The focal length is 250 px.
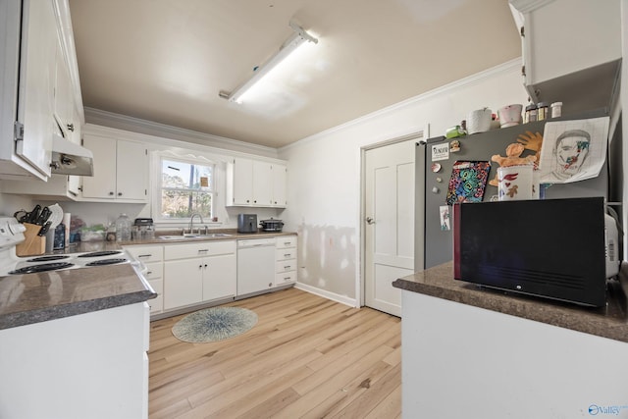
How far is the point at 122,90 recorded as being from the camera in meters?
2.45

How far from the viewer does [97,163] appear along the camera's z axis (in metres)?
2.66

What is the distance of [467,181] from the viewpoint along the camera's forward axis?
4.52 ft

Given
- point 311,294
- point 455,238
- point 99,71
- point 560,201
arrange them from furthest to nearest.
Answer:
1. point 311,294
2. point 99,71
3. point 455,238
4. point 560,201

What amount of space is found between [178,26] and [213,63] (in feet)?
1.30

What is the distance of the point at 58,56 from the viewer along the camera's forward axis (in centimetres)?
134

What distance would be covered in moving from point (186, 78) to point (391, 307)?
10.3 feet

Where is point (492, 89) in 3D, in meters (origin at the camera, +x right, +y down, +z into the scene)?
(1.51, -1.01, 2.10)

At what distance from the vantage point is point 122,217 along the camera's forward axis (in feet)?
9.82

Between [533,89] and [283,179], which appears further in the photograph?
[283,179]

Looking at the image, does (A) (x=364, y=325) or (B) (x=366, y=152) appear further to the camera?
(B) (x=366, y=152)

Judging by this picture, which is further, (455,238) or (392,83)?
(392,83)

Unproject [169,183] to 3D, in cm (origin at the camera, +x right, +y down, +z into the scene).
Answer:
(-196, -35, 337)

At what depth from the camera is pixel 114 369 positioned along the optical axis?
820 mm

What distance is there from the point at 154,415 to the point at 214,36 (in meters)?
2.42

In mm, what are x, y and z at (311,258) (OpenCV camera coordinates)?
(-37, 742, 3754)

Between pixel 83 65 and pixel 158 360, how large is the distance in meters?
2.47

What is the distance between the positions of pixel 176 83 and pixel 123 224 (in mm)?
1796

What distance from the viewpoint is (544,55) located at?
1.19 meters

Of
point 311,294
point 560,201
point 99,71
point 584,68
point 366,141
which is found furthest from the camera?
point 311,294

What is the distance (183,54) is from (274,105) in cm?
102

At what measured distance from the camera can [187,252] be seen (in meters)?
2.89

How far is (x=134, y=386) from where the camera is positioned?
2.78ft
